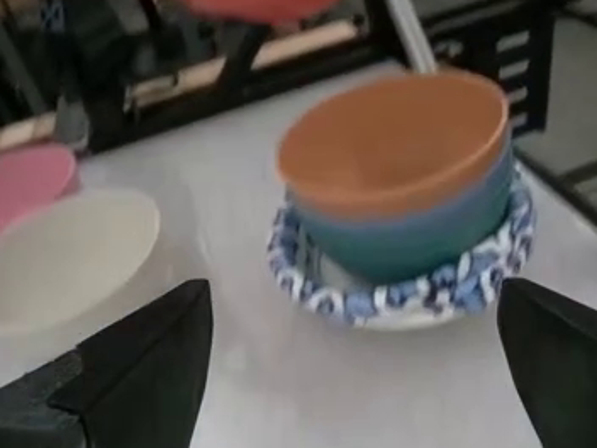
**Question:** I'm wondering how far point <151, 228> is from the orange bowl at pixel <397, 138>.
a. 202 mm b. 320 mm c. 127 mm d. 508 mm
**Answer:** a

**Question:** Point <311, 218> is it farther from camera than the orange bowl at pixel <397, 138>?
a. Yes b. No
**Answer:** b

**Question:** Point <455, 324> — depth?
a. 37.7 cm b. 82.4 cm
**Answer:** a

